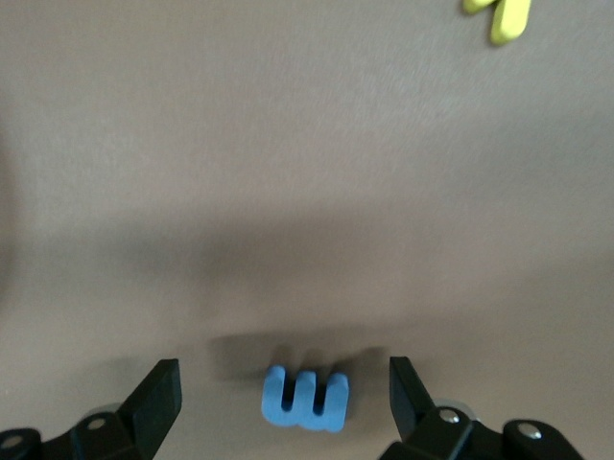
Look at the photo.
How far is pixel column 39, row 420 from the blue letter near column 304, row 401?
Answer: 125 mm.
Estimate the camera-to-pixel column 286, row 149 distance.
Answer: 147 mm.
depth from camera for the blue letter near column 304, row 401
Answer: 157 mm.
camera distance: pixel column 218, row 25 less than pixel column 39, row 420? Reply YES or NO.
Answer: YES.
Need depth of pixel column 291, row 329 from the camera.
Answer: 160 mm.
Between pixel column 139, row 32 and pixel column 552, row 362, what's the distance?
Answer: 217 mm.
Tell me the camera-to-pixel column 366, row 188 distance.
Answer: 149 mm.
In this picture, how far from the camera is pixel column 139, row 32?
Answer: 142 mm.
